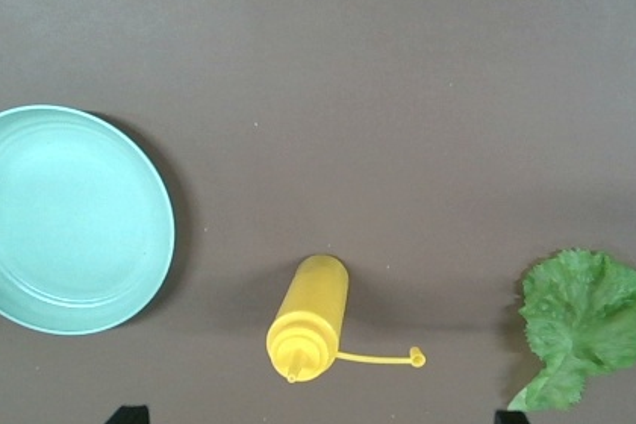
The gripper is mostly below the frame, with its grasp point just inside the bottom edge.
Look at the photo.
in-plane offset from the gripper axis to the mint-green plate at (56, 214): Left by 25.2cm / up by 1.6cm.
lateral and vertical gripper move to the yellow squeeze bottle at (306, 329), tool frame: Left by 2.5cm / down by 4.0cm.
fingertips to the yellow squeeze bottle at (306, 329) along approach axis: 20.5cm.
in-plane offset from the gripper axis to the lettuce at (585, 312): Right by 20.7cm / down by 7.1cm.
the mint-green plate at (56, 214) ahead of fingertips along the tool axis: 34.5cm.
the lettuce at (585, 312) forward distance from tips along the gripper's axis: 34.2cm.
